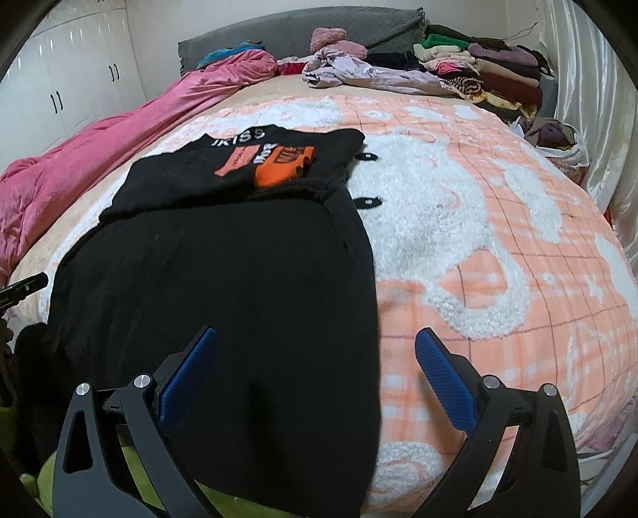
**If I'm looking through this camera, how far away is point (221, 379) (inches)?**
approximately 5.1 inches

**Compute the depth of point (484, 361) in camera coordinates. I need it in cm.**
approximately 12.1 centimetres

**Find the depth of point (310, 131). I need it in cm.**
approximately 38.0 centimetres

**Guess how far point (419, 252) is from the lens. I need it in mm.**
approximately 176 millimetres

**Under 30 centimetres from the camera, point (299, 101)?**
no

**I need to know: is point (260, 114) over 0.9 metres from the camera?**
no

